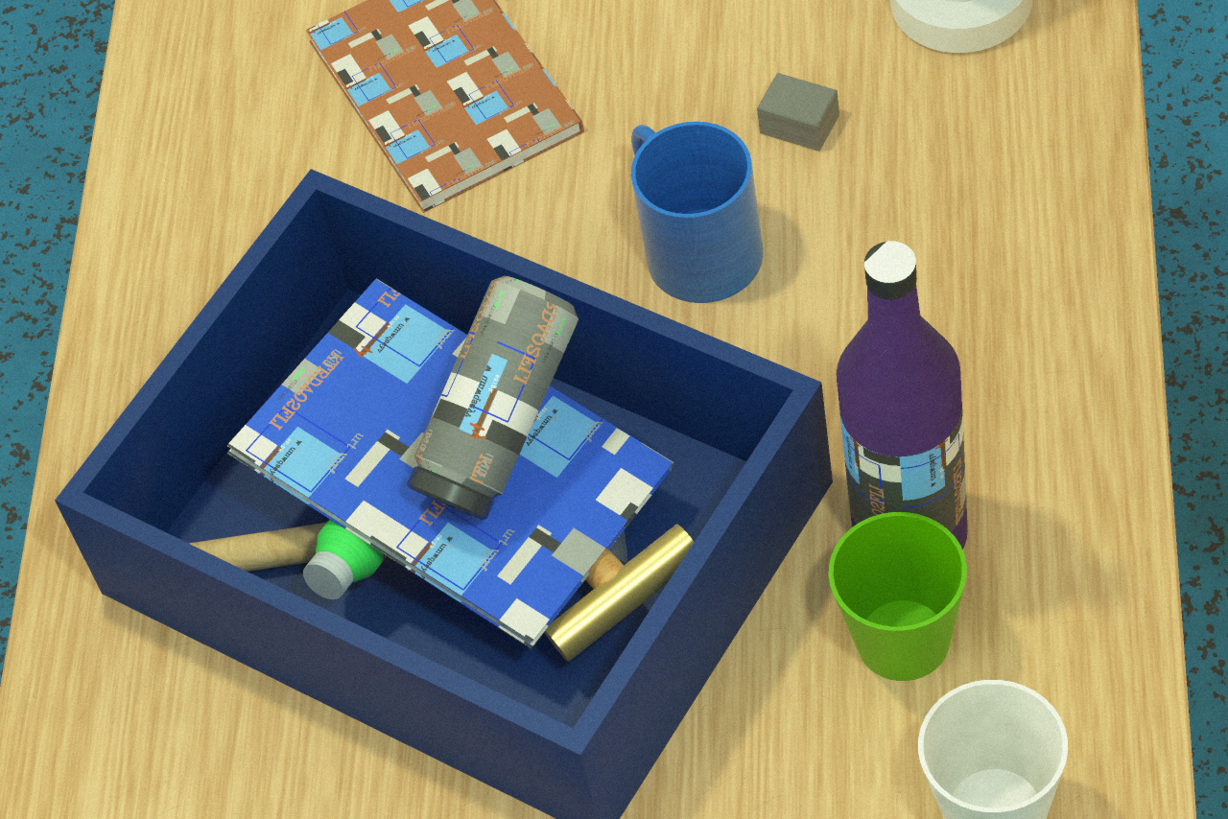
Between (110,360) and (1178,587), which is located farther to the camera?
(110,360)

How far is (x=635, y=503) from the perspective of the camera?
2014mm

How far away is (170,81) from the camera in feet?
7.682

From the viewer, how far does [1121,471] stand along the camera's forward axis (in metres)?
2.052

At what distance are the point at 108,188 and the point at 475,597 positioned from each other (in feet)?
1.697

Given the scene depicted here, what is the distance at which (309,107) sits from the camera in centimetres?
231.1

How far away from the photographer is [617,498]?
201.4cm

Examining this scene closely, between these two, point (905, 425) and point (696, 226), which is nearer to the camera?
point (905, 425)

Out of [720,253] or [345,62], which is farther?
[345,62]

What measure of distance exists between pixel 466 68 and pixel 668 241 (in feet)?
0.885

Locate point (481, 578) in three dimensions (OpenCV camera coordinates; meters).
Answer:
(-0.085, 0.108, 1.974)

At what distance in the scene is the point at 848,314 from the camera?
214.8 cm

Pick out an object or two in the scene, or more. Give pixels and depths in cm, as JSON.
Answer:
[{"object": "jar", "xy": [492, 396], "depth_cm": 194.7}, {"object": "cup", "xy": [993, 752], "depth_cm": 192.4}]

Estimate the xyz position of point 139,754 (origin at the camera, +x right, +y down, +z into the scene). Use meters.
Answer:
(-0.310, 0.226, 2.020)

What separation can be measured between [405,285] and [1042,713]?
56.4 cm

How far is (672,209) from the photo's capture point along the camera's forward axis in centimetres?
219.9

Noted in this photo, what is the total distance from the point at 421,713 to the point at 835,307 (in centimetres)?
43.6

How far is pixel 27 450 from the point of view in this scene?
3022 millimetres
